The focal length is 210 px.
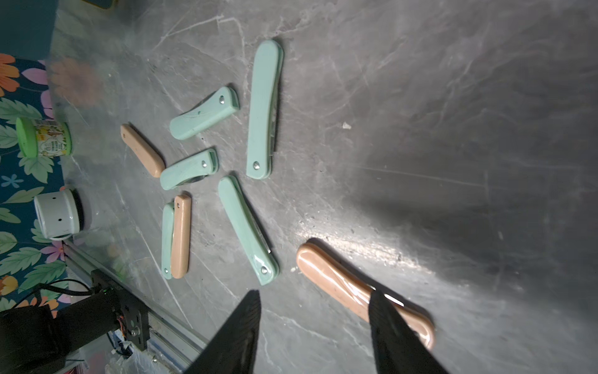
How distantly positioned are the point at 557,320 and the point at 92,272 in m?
0.626

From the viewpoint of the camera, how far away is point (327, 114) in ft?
0.472

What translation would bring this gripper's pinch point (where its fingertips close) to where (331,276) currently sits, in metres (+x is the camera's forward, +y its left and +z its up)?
(0.051, -0.016, -0.011)

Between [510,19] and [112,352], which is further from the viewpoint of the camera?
[112,352]

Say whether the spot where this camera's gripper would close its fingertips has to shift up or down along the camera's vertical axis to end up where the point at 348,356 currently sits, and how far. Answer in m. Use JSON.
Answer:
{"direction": "down", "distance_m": 0.073}

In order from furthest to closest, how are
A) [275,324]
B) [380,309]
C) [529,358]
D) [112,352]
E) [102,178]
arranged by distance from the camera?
1. [112,352]
2. [102,178]
3. [275,324]
4. [529,358]
5. [380,309]

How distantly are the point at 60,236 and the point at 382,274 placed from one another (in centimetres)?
63.8

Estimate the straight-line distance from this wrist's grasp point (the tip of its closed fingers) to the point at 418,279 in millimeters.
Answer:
75

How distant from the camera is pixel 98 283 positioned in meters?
0.393

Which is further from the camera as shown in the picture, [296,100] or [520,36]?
[296,100]

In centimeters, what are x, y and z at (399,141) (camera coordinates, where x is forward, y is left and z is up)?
(12.4, -5.4, 2.3)

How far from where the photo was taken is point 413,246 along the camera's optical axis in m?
0.127

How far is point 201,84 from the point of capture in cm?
20.4

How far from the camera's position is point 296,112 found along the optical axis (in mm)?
156

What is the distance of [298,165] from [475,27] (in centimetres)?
12.0

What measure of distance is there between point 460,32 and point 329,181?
10.2cm

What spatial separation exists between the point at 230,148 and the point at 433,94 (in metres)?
0.163

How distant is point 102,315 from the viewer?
335 mm

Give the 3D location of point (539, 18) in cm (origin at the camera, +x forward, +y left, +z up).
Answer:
(9.1, -10.1, 6.7)

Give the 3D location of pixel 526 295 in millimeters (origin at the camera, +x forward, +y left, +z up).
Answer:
(104, -109, -53)

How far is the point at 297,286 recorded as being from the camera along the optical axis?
0.175m

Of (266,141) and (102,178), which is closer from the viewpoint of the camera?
(266,141)

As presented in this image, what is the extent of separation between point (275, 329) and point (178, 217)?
153 mm

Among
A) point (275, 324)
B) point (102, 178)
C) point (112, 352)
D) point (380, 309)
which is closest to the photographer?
point (380, 309)

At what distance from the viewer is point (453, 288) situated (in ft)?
0.391

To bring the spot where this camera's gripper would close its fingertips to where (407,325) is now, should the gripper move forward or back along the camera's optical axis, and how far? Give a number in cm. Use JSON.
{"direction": "back", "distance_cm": 2.4}

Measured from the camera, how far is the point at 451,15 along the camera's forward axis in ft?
0.345
